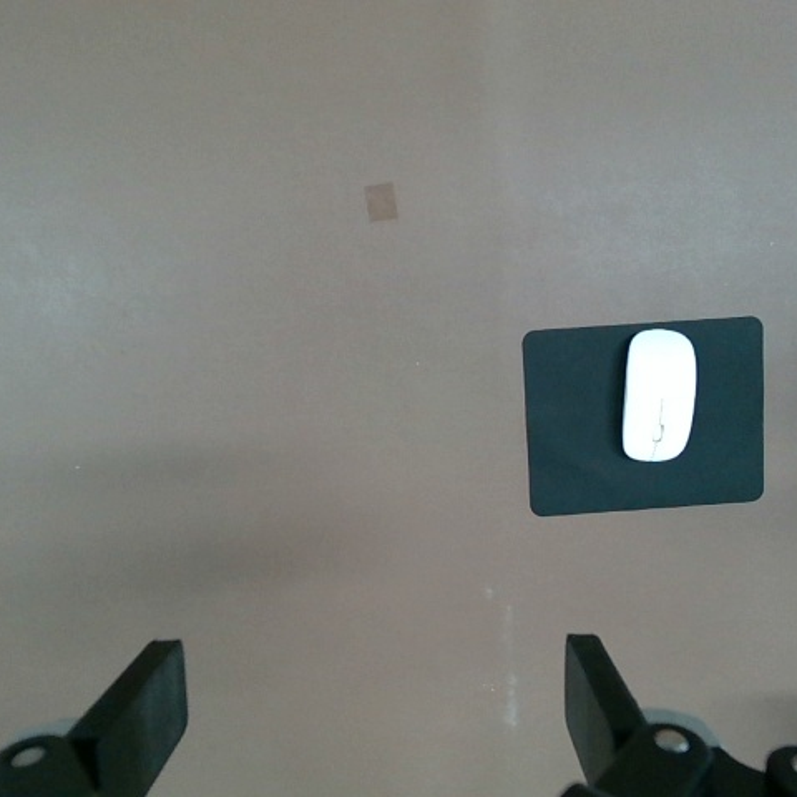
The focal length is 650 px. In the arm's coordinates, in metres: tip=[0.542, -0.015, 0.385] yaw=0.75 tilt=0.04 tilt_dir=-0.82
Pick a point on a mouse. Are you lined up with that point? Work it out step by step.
Mouse: pixel (663, 361)
Spot straight below the gripper: (406, 419)
Gap right in the picture ≈ 0.214 m
Gap up in the picture ≈ 0.046 m
Picture right, in the arm's axes = (cos(yaw), sin(yaw)) = (cos(0.75), sin(0.75)) = (0.732, 0.682)
Picture up, in the arm's axes = (-sin(yaw), cos(yaw)) = (-0.682, 0.732)
Move = gap right · picture right + gap up · picture up = 0.214 · (0.732, 0.682) + 0.046 · (-0.682, 0.732) = (0.125, 0.180) m
New position = tip + move = (0.542, -0.015) + (0.125, 0.180) = (0.667, 0.165) m
Length of the move = √(0.125² + 0.180²) = 0.219 m
Lined up (within 0.02 m)? 0.219 ≥ 0.02, so no
